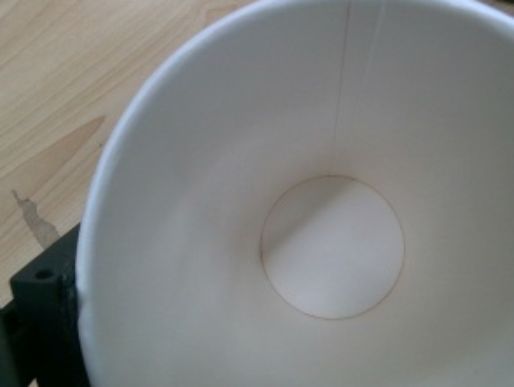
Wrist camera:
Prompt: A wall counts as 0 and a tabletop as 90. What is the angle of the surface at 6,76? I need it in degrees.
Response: 90

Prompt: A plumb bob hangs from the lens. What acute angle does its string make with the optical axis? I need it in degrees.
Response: 13

